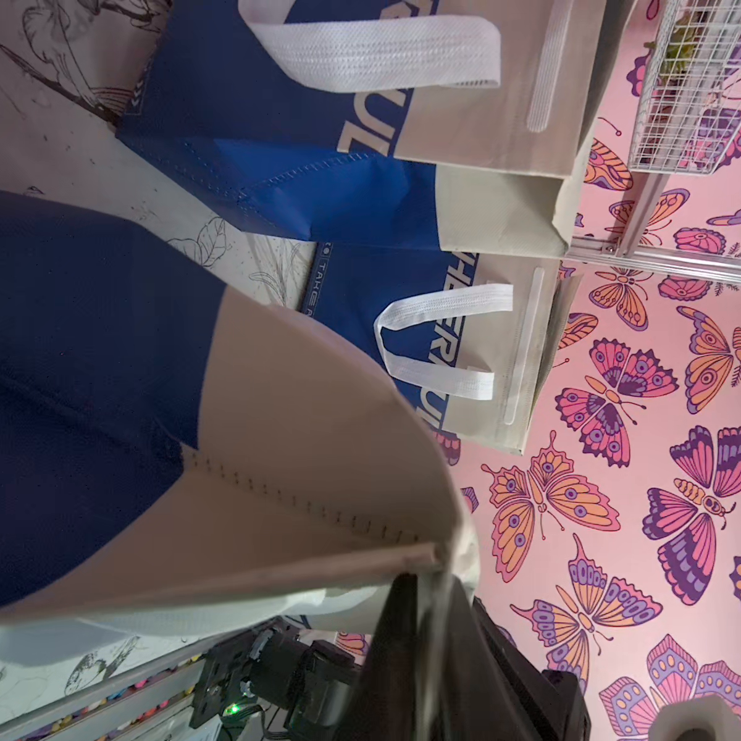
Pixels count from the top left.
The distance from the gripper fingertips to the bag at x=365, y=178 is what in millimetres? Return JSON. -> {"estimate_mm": 243}
